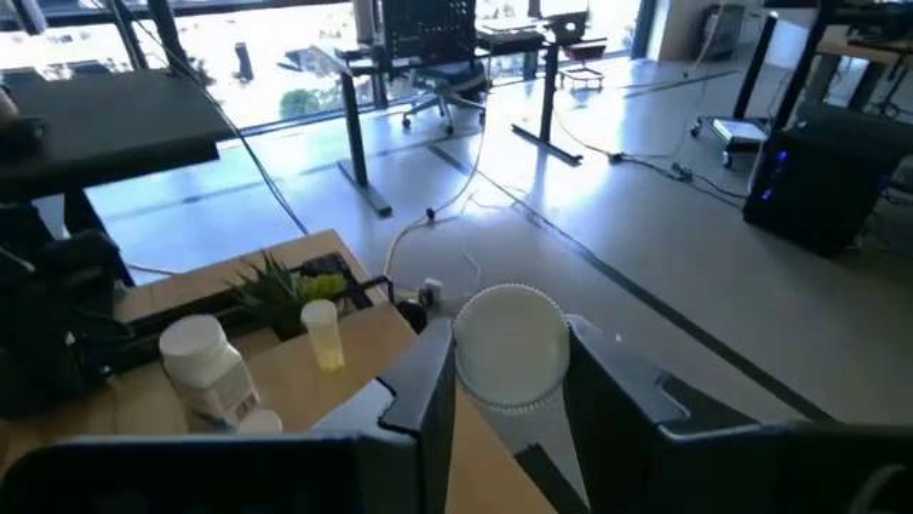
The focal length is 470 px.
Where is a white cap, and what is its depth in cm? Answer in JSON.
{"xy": [261, 421], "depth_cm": 28.6}
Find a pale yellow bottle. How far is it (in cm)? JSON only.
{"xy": [318, 313], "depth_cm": 36.7}
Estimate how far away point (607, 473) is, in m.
0.075
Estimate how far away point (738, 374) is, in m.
1.594
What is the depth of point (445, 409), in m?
0.078
